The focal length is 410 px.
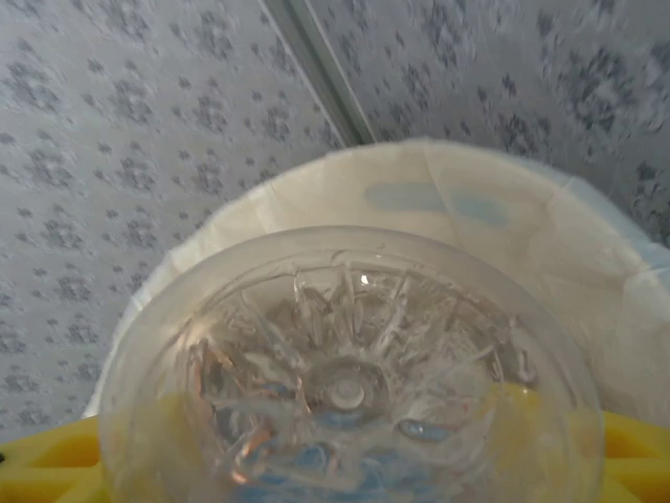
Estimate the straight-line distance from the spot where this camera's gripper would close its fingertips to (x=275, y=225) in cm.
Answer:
18.3

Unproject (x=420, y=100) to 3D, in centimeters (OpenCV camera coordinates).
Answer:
(7.5, -13.7, 36.7)

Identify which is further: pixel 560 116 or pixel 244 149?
pixel 244 149

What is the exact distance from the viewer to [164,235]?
557mm

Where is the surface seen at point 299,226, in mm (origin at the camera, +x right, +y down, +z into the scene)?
(-24, -16, 266)

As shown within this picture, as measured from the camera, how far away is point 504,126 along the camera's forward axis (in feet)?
0.913

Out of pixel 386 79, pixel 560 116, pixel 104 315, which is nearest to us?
pixel 560 116

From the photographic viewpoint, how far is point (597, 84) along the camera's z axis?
187mm

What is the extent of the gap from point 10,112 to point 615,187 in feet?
1.691

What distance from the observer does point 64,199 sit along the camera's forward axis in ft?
1.538

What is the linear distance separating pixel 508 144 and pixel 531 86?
0.066 m

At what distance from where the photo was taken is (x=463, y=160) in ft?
0.638

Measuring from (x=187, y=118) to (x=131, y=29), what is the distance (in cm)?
10.4

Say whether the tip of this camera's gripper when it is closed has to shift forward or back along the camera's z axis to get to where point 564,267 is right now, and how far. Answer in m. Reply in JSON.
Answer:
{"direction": "forward", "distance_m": 0.088}

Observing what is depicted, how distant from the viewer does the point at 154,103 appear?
0.453m

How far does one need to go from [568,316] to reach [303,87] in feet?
1.424

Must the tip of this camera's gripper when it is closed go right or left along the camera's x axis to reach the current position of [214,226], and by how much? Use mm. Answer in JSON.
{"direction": "left", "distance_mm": 76}

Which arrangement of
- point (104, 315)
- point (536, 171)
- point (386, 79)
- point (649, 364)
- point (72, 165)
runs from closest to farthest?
point (649, 364) < point (536, 171) < point (386, 79) < point (72, 165) < point (104, 315)

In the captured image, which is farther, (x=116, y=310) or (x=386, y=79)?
(x=116, y=310)

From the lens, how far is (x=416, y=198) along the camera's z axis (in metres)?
0.238

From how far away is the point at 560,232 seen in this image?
16.9cm

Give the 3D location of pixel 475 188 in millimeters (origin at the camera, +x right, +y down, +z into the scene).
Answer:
(69, -31, 201)

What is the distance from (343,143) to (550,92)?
40.7cm

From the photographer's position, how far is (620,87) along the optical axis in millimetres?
178

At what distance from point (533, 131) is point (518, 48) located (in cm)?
5.8

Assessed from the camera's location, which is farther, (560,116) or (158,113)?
(158,113)

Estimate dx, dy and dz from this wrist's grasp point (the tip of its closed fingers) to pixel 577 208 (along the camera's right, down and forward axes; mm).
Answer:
(91, -52, 62)
